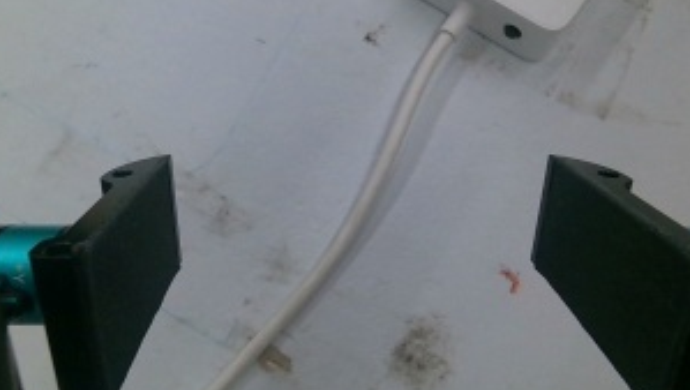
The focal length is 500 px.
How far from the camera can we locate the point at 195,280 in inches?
9.34

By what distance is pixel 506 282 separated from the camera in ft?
0.760

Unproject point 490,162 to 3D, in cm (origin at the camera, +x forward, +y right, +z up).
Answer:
(24.3, 6.9, 1.6)

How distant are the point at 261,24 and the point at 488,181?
0.467 ft

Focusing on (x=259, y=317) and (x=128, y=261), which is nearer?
(x=128, y=261)

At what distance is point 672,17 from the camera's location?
255 millimetres

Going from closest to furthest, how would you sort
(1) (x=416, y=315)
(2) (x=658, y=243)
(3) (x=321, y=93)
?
(2) (x=658, y=243)
(1) (x=416, y=315)
(3) (x=321, y=93)

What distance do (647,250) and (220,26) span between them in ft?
0.784

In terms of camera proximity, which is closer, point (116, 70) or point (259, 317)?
point (259, 317)

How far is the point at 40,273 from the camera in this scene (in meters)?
0.069

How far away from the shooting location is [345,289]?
9.20 inches

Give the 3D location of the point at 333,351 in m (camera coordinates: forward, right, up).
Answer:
(0.228, -0.006, -0.071)

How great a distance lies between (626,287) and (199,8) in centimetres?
25.1

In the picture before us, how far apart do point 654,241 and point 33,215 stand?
267mm

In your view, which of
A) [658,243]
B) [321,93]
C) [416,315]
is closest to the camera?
[658,243]

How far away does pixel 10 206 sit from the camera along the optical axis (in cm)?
24.9

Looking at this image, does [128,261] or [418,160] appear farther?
[418,160]

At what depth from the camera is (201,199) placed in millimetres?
245

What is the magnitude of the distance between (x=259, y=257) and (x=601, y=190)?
0.566ft

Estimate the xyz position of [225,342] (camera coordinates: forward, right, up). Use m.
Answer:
(0.231, -0.056, -0.068)

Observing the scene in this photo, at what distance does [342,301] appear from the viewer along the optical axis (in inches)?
9.17

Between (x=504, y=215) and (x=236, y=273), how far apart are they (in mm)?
128

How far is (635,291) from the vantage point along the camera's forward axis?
3.29 inches
